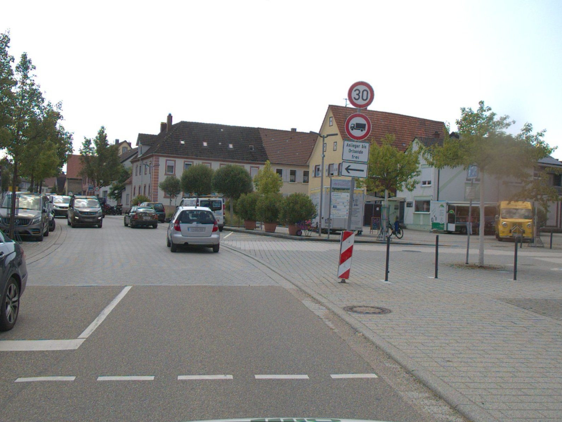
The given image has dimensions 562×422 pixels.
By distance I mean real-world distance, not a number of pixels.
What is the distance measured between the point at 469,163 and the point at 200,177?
32.0 m

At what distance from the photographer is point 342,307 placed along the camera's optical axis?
8.96 metres

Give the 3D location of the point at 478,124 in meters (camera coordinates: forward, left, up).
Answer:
(16.57, -5.71, 2.39)

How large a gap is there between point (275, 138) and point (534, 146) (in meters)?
60.4

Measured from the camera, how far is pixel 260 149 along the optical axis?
74599mm

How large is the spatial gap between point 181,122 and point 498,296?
6627 cm

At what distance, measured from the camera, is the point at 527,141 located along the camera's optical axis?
17.2 meters

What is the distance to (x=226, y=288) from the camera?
1116 centimetres

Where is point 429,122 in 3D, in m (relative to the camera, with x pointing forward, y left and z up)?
(70.98, -18.39, 10.44)

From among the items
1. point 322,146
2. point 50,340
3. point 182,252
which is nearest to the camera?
point 50,340

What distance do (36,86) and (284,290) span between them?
1551cm

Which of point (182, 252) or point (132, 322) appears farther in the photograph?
point (182, 252)

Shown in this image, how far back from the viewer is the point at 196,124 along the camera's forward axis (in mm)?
73846

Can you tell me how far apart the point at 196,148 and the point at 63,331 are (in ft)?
215

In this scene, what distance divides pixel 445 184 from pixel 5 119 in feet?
135

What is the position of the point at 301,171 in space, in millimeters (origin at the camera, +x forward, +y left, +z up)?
(75474, -2653, 5031)

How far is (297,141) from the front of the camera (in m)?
78.5

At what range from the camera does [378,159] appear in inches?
1126

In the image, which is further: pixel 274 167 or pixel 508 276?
pixel 274 167

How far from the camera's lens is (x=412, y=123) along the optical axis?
6913 cm

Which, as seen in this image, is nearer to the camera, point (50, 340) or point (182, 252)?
point (50, 340)

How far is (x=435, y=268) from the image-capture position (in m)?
16.6

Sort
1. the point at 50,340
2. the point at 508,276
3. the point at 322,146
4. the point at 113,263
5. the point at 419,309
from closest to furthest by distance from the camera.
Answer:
the point at 50,340
the point at 419,309
the point at 508,276
the point at 113,263
the point at 322,146
